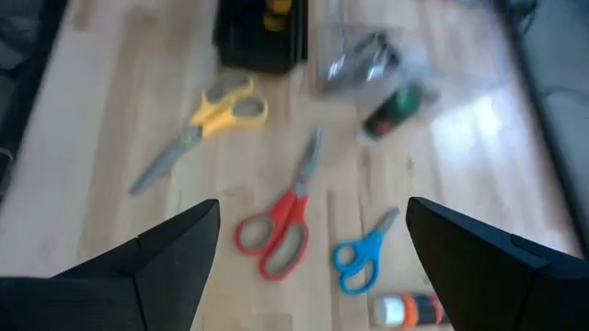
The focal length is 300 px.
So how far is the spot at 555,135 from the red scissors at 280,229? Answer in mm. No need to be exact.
Straight-line distance, the spot at 555,135 to the red scissors at 280,229: 509 millimetres.
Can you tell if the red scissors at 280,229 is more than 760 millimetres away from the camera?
no
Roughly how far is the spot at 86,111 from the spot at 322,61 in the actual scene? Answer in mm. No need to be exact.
Straight-line distance, the spot at 86,111 to the spot at 322,61: 300 millimetres.
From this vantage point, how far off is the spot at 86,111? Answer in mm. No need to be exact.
The spot at 86,111 sits 315 millimetres from the camera.
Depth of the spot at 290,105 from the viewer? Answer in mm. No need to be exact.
The depth of the spot at 290,105 is 392 millimetres.
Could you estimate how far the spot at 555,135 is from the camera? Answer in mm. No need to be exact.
Measured from the camera, the spot at 555,135 is 505 millimetres away.
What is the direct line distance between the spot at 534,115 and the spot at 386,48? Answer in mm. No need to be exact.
The straight-line distance between the spot at 534,115 and the spot at 386,48 is 309 millimetres.
